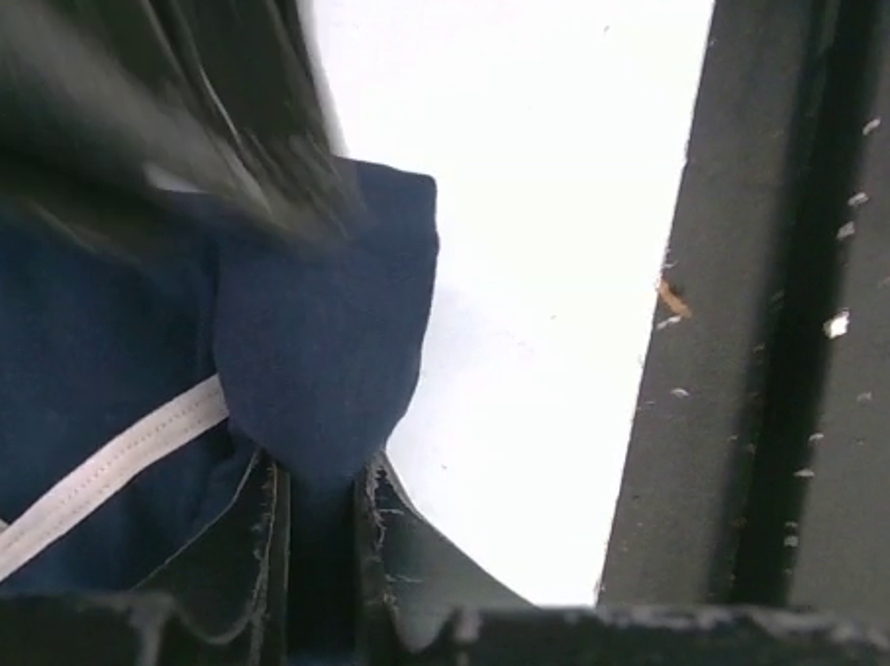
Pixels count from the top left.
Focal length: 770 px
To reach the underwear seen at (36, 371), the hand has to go left.
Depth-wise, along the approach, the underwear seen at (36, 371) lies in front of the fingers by 0.8in.
